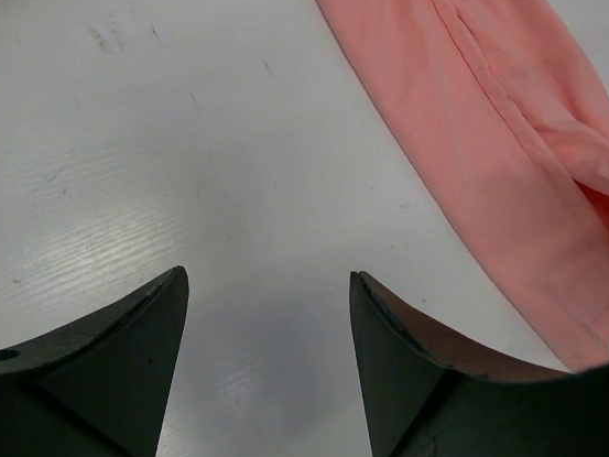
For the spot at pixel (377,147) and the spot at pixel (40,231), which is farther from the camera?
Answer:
the spot at pixel (377,147)
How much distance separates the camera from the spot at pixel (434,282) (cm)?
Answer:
about 35.3 cm
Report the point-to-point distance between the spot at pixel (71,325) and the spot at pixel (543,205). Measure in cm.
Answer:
about 39.3 cm
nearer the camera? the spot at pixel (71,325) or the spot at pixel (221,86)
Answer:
the spot at pixel (71,325)
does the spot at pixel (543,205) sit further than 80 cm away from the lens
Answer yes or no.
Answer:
no
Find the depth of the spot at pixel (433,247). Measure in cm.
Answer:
about 35.6 cm
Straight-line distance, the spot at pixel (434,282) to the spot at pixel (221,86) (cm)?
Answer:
about 22.6 cm
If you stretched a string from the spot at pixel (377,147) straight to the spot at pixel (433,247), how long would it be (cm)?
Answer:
about 9.3 cm
